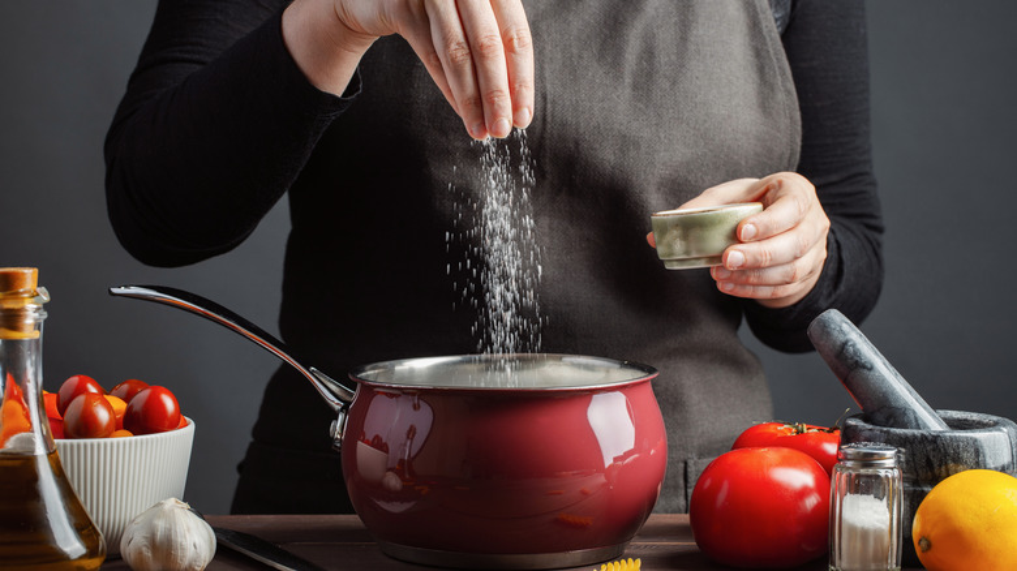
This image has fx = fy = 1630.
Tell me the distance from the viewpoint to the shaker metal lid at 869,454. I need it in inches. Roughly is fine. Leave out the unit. 37
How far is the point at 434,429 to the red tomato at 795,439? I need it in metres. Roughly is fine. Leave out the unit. 0.30
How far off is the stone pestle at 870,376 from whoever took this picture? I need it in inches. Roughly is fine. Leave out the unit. 41
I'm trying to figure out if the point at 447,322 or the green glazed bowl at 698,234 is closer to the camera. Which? green glazed bowl at 698,234
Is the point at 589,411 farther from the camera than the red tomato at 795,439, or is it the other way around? red tomato at 795,439
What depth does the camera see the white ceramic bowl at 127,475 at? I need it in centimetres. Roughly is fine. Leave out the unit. 100
